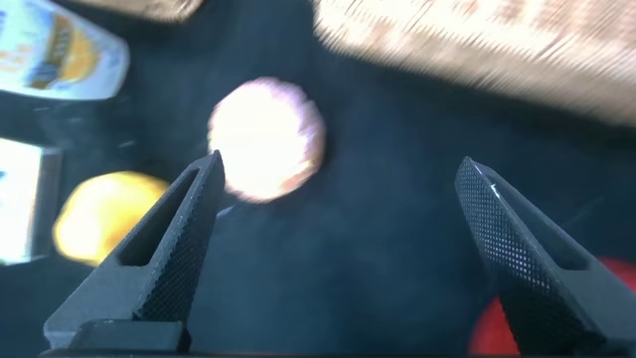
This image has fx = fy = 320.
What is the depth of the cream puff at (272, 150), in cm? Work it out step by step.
Real span ~ 7.7 cm
Opposite edges: (243, 83), (291, 191)
Span in pixels = sqrt((291 - 243)**2 + (191 - 83)**2) = 118 px
Depth = focal length * real span / span in pixels = 320 * 7.7 / 118 = 20.9 cm
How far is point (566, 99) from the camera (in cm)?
21.2
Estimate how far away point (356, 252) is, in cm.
23.9
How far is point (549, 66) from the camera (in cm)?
17.3
